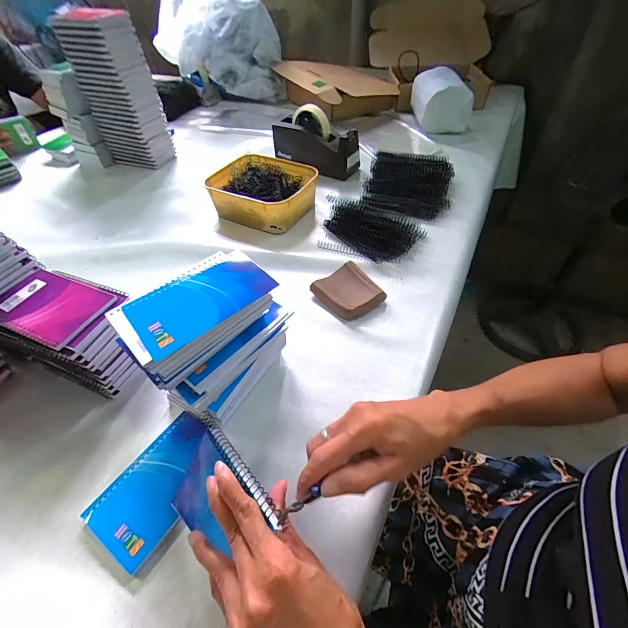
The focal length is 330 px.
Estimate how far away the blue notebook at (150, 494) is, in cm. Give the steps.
Edges: (204, 429), (95, 540)
Real size ≈ 15.9 cm
Size in pixels = √((204 − 95)² + (540 − 429)²) = 156 px
Depth = focal length × real size / size in pixels = 330 × 15.9 / 156 = 33.6 cm
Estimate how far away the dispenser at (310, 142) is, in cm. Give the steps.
Edges: (272, 126), (360, 161)
Real size ≈ 21.7 cm
Size in pixels = √((360 − 272)² + (161 − 126)²) = 95 px
Depth = focal length × real size / size in pixels = 330 × 21.7 / 95 = 75.4 cm
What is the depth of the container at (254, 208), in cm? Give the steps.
Edges: (204, 184), (316, 184)
Real size ≈ 22.6 cm
Size in pixels = 316 − 204 = 112 px
Depth = focal length × real size / size in pixels = 330 × 22.6 / 112 = 66.6 cm
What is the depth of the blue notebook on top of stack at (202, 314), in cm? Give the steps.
Edges: (131, 351), (251, 260)
Real size ≈ 14.4 cm
Size in pixels = √((251 − 131)² + (351 − 260)²) = 151 px
Depth = focal length × real size / size in pixels = 330 × 14.4 / 151 = 31.5 cm
